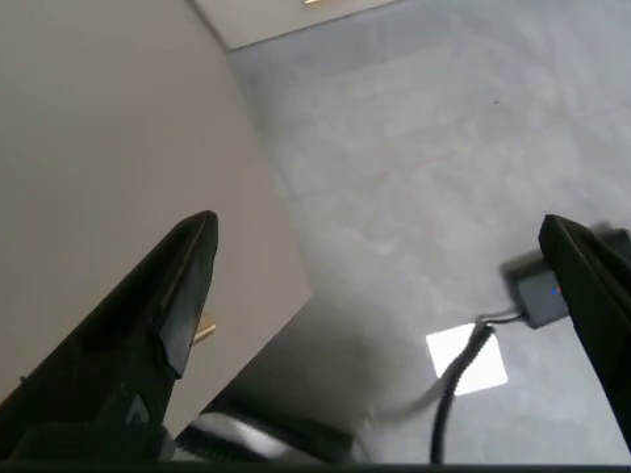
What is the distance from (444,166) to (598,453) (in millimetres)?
569

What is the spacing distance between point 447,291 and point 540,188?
0.766 feet

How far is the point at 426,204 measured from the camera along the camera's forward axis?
718 millimetres

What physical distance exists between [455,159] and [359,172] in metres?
0.163

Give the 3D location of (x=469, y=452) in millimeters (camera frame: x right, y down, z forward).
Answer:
(270, 378, 732)

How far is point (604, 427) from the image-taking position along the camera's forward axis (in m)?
0.705

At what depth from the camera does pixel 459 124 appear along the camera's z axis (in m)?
0.709

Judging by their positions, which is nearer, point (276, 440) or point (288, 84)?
point (276, 440)

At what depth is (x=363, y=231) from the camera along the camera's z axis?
0.731 m

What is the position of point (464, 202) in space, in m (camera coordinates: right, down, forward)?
(0.252, -0.056, 0.710)

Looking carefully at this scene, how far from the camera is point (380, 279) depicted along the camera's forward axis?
2.394ft

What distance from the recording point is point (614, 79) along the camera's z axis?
2.227 ft

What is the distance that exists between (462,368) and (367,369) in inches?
6.37

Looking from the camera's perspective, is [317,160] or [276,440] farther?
[317,160]

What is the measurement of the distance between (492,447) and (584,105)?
1.989 ft

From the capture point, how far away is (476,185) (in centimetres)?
70.7

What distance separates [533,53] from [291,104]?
1.362ft

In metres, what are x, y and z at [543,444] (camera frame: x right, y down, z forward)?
(0.397, 0.363, 0.718)

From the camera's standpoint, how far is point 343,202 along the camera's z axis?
73.4 centimetres

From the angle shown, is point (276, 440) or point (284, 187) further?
point (284, 187)

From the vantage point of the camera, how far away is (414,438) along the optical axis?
74.4cm
